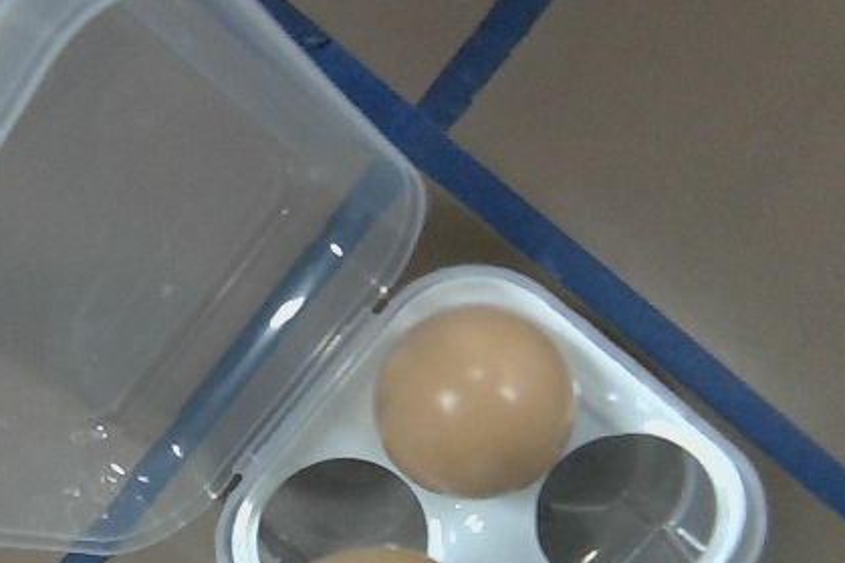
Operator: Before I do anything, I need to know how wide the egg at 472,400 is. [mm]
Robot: 43
